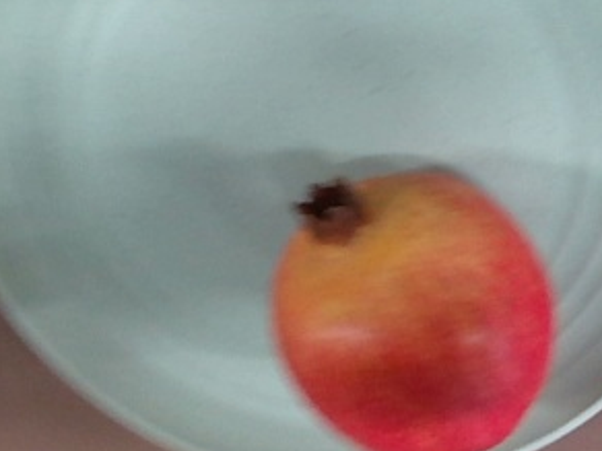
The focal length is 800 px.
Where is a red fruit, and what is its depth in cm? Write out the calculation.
Position in the image: (415, 303)
Endpoints: (276, 334), (551, 303)
Size in pixels = sqrt((551 - 276)**2 + (334 - 303)**2) = 277 px
Real size ~ 7.3 cm
Depth = focal length * real size / size in pixels = 800 * 7.3 / 277 = 21.1 cm
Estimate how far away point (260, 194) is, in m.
0.257
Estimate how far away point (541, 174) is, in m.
0.236
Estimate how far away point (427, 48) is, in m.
0.227
